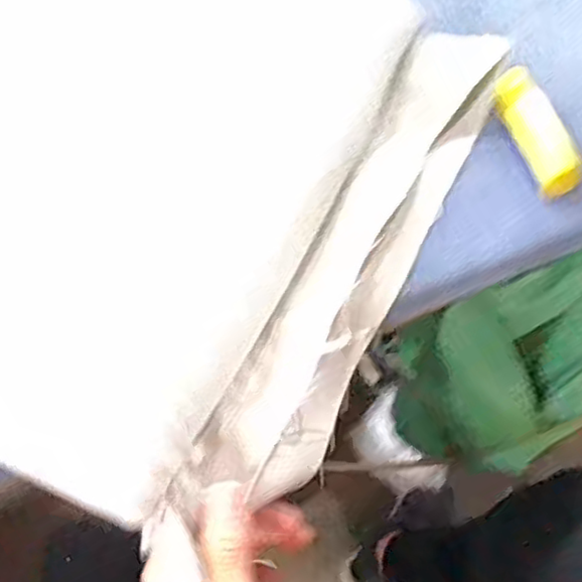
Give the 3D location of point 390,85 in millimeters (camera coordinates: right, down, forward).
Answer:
(66, -139, 533)

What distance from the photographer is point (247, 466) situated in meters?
0.342

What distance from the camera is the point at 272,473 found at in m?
0.358

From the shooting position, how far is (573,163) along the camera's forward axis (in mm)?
504

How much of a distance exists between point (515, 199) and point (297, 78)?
6.98 inches

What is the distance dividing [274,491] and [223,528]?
5.9cm

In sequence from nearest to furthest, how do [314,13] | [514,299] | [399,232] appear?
[399,232]
[314,13]
[514,299]

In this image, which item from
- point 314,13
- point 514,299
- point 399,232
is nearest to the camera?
point 399,232

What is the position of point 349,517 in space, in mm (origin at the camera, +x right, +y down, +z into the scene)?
(112, 434, 1243)

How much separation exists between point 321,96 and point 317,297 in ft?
0.589

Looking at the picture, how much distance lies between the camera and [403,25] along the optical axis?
55.0 centimetres

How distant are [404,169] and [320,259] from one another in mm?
113

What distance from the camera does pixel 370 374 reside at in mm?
1335

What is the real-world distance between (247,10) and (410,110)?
13.9 cm

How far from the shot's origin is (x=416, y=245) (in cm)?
47.5

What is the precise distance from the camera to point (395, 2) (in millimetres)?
553

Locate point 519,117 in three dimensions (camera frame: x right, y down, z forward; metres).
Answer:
(0.154, -0.113, 0.530)

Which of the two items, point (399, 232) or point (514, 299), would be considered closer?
point (399, 232)

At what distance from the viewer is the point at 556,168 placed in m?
0.512

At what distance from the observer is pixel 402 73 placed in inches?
21.31
